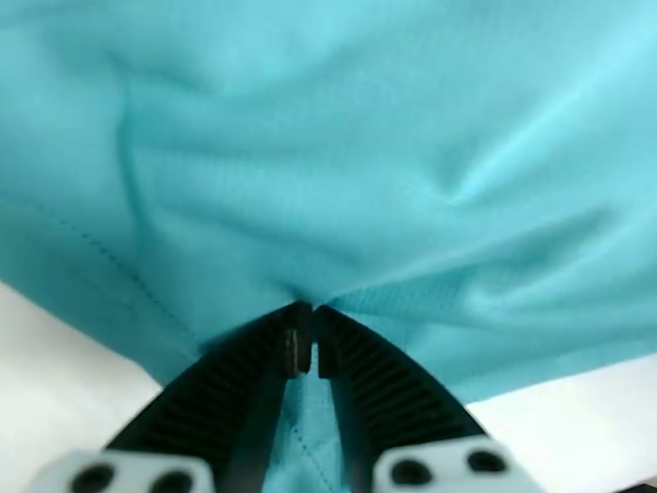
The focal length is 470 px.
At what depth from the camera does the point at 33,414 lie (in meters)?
0.134

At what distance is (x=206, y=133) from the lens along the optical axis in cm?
10.6

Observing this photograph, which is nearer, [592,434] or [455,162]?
[455,162]

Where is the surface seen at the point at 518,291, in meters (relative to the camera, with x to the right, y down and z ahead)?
(0.051, 0.012, 0.128)

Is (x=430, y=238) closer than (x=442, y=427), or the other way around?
(x=442, y=427)

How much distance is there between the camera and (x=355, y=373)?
97 millimetres

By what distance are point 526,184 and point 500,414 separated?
7.3cm

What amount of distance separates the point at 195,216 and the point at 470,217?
0.222ft

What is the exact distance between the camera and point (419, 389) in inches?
3.61

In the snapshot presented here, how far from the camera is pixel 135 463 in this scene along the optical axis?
2.83 inches

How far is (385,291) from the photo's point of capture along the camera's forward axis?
13.2 centimetres

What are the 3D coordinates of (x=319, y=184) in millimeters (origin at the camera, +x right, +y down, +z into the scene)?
(-2, -15, 112)

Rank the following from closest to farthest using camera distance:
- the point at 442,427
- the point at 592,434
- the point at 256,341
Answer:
the point at 442,427 → the point at 256,341 → the point at 592,434

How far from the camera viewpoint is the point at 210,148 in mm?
108

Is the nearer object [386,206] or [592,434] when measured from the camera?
[386,206]

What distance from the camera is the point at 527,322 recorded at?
0.445 feet

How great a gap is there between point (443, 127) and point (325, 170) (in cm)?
2.9

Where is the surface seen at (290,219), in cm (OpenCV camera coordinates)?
(-0.9, -0.7, 11.4)

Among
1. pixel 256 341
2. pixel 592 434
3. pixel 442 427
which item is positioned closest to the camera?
pixel 442 427

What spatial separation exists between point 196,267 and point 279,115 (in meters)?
0.046

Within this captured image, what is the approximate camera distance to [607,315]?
139 mm

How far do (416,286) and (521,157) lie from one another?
0.140ft
